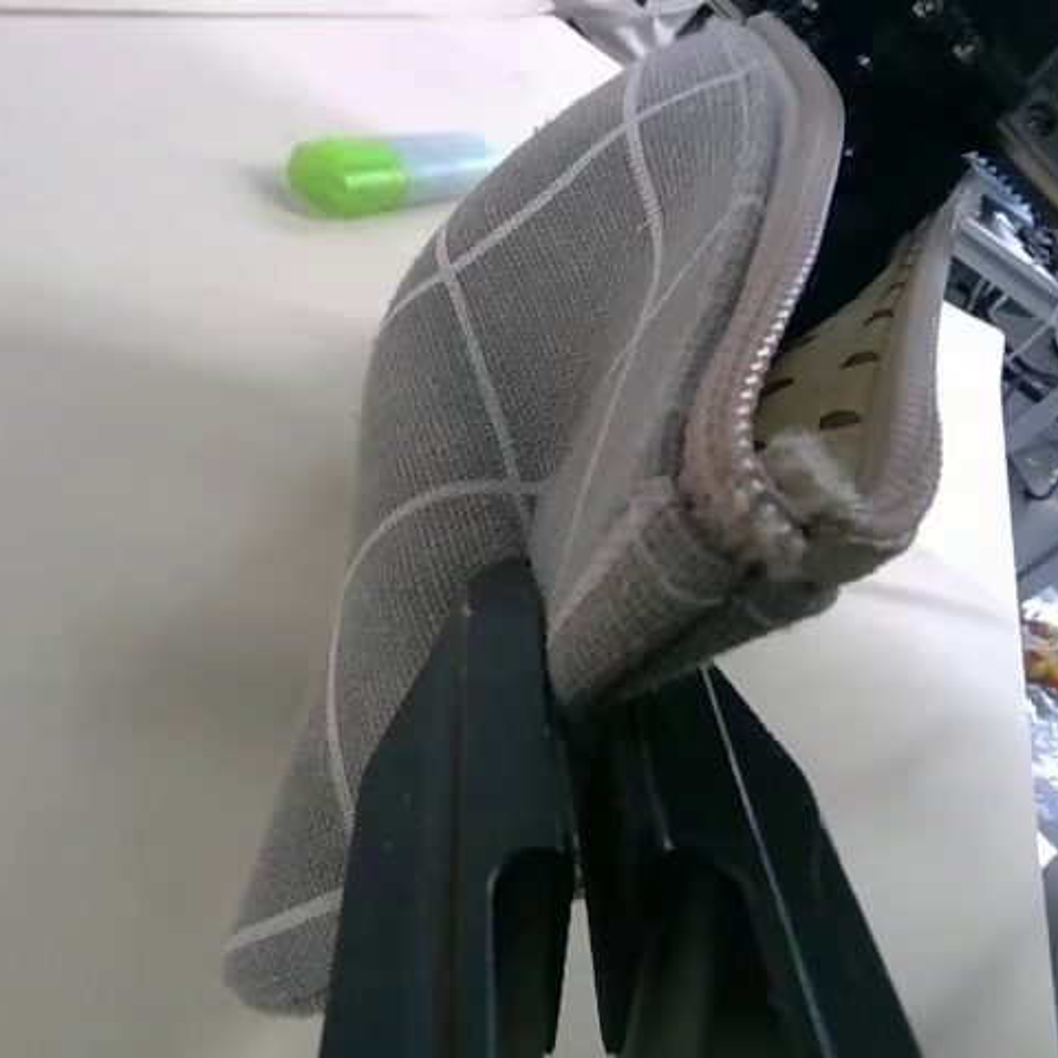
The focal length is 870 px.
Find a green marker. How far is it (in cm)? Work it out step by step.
Location: (384, 168)
Endpoints: (393, 134), (396, 209)
Size in pixels = √((396 − 393)² + (209 − 134)²) = 75 px
True size ≈ 2.8 cm
Depth = focal length × true size / size in pixels = 870 × 2.8 / 75 = 32.5 cm
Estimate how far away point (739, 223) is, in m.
0.081
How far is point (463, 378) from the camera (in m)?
0.118
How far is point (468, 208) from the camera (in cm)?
12.7
